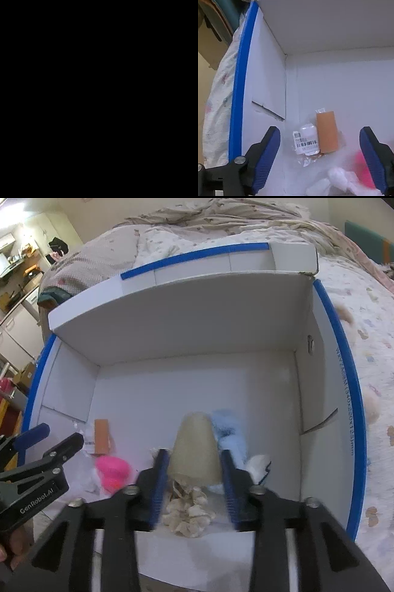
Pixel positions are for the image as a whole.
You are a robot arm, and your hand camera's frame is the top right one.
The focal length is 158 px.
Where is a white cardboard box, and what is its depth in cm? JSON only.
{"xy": [346, 15], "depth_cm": 17.9}
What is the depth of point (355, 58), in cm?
23.7
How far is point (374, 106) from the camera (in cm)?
20.8
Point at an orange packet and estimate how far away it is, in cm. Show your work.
Location: (327, 133)
Edges: (317, 133), (337, 131)
Size in the image = sqrt((337 - 317)^2 + (133 - 131)^2) = 20 px
Physical size ≈ 2.4 cm
Distance from the camera = focal length * physical size / size in the image = 158 * 2.4 / 20 = 19.0 cm
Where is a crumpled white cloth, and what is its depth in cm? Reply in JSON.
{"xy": [339, 179], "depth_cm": 16.4}
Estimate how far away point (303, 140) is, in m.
0.190
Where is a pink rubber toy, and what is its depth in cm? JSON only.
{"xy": [362, 169], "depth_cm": 17.7}
